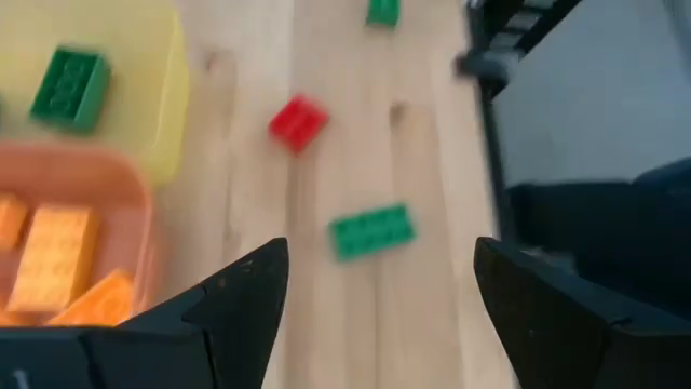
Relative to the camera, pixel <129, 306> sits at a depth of 22.0 cm.
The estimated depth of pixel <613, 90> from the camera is 147.5 cm.
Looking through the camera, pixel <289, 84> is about 30.6 cm away.
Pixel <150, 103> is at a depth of 28.0 cm.
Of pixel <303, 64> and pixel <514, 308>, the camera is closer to pixel <514, 308>.
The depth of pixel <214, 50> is 30.3 cm.
